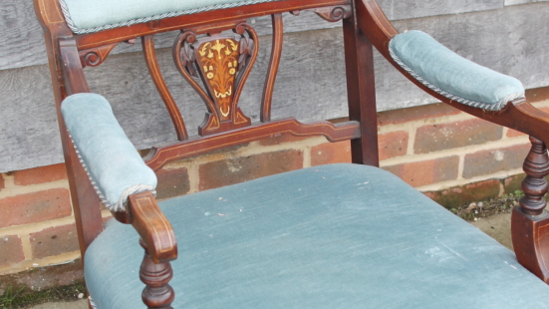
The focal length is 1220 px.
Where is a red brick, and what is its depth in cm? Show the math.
Position in the image: (247, 167)
Edge pixels: (198, 176), (302, 156)
Size in pixels = √((302 - 198)² + (176 - 156)²) = 106 px
Real size ≈ 18.6 cm
Distance from the camera = focal length × real size / size in pixels = 1220 × 18.6 / 106 = 214.1 cm
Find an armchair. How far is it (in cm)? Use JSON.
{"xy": [289, 257], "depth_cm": 153.4}
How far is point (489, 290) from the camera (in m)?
1.469
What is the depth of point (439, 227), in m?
1.590
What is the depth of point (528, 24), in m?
2.204
